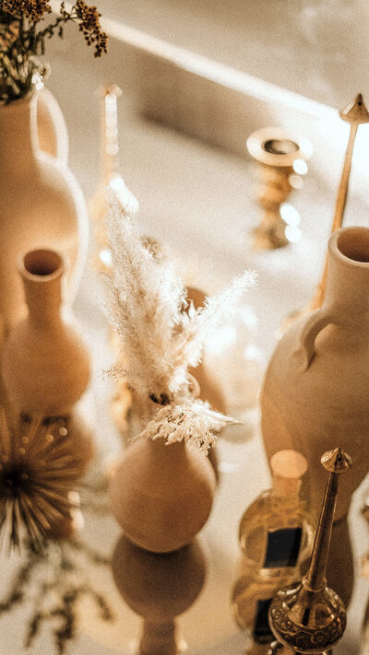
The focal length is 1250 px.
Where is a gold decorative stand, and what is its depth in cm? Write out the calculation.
Location: (108, 176)
Edges: (106, 272), (112, 84)
Apparent size = √((112 - 106)² + (272 - 84)²) = 188 px
Actual size ≈ 19.3 cm
Depth = focal length × actual size / apparent size = 1250 × 19.3 / 188 = 128.3 cm
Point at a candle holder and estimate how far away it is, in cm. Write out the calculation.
Location: (278, 184)
Edges: (276, 248), (279, 127)
Apparent size = √((279 - 276)² + (248 - 127)²) = 121 px
Actual size ≈ 12.6 cm
Depth = focal length × actual size / apparent size = 1250 × 12.6 / 121 = 130.2 cm
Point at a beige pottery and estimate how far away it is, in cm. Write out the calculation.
Location: (162, 494)
Edges: (154, 551), (170, 444)
Apparent size = √((170 - 154)² + (551 - 444)²) = 108 px
Actual size ≈ 8.5 cm
Depth = focal length × actual size / apparent size = 1250 × 8.5 / 108 = 98.4 cm
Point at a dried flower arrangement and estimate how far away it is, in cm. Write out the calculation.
Location: (164, 334)
Edges: (116, 202), (201, 449)
Apparent size = √((201 - 116)² + (449 - 202)²) = 261 px
Actual size ≈ 19.3 cm
Depth = focal length × actual size / apparent size = 1250 × 19.3 / 261 = 92.4 cm
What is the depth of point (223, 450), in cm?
113.0
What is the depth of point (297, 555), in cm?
103.6
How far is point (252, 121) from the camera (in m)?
1.538
